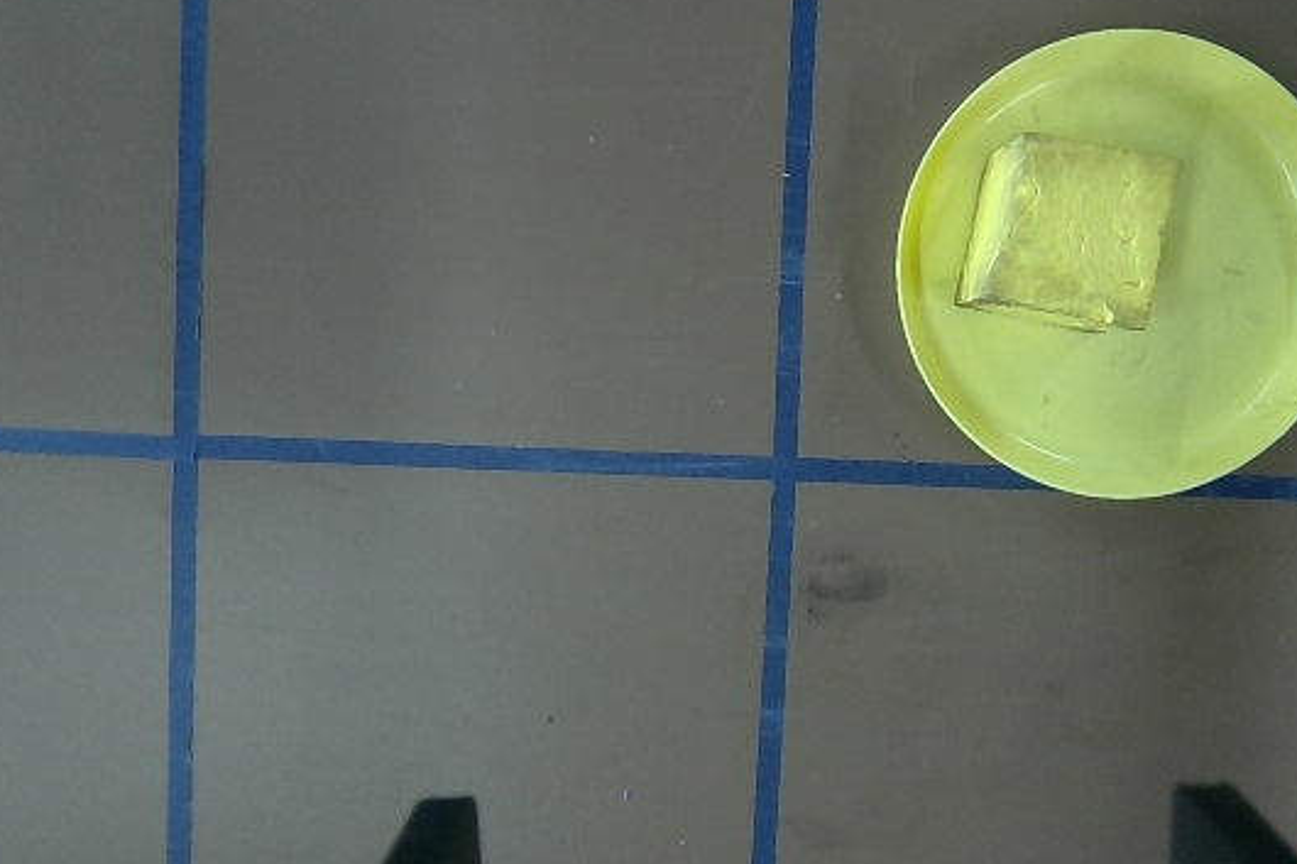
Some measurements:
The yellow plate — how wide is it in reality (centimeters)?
The span of the yellow plate from edge to edge is 18.4 cm.
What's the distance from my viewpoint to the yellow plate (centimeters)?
The yellow plate is at a depth of 46.6 cm.
